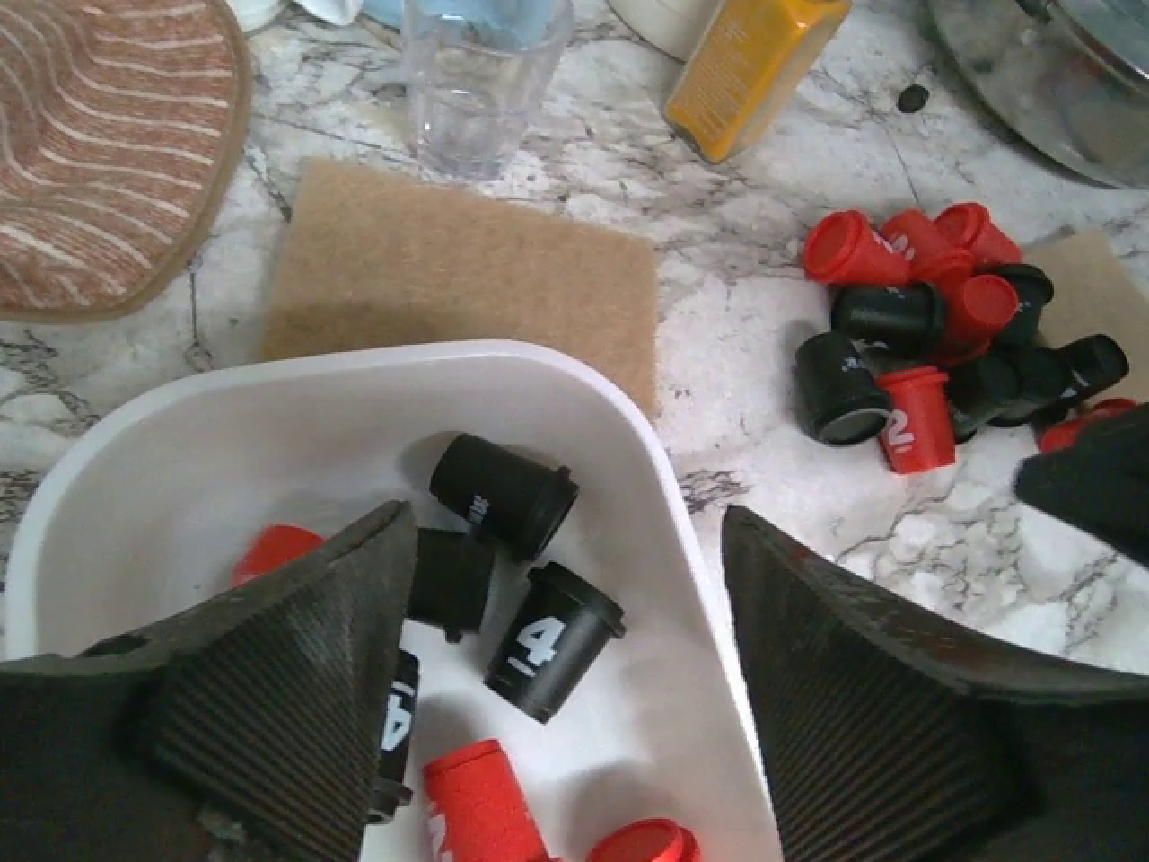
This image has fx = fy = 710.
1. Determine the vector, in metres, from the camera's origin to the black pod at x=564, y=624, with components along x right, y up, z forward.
-0.003, -0.057, 0.211
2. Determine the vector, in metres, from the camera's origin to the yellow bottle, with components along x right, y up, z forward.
0.079, 0.165, 0.297
